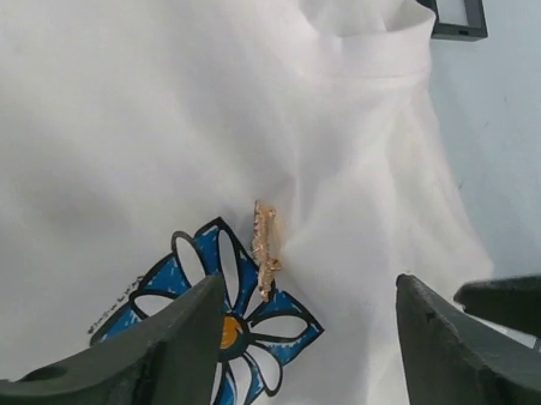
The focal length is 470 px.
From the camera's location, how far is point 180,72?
0.19m

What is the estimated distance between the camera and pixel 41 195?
15.4 cm

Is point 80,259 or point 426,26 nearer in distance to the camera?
point 80,259

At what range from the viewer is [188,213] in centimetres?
18.3

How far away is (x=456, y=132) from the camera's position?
31.2cm

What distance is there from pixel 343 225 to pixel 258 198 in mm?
53

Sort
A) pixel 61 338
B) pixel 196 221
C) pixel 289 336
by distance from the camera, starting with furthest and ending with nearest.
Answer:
pixel 289 336 → pixel 196 221 → pixel 61 338

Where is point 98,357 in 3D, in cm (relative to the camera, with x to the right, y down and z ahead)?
(-3.1, 2.8, 8.6)

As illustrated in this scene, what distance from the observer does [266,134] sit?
20.8cm

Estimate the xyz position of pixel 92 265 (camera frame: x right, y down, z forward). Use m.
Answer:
(-0.059, 0.021, 0.161)

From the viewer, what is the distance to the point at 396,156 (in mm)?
257

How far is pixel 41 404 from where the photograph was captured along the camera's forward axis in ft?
0.17

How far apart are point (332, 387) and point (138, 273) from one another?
10.5 cm

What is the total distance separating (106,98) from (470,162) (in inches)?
9.76

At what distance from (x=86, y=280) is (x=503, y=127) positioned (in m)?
0.32

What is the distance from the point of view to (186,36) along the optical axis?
7.48 inches

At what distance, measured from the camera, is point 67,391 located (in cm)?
6.2

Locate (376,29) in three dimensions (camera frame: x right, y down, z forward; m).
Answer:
(0.054, -0.087, 0.238)

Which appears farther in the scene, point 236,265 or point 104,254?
point 236,265

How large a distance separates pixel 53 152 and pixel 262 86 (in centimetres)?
9.1

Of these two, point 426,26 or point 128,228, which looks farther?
point 426,26

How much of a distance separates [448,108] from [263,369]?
21.4cm

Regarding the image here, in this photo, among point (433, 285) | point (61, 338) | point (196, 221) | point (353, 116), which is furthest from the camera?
point (433, 285)
